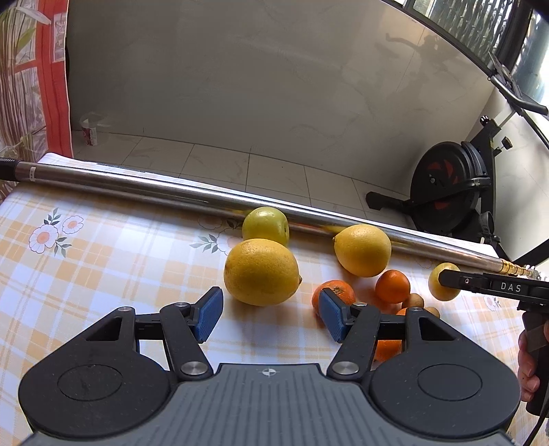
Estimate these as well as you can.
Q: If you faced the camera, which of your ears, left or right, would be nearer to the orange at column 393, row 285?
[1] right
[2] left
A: [2] left
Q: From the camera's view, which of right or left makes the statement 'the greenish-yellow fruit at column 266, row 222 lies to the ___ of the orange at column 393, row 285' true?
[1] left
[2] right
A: [1] left
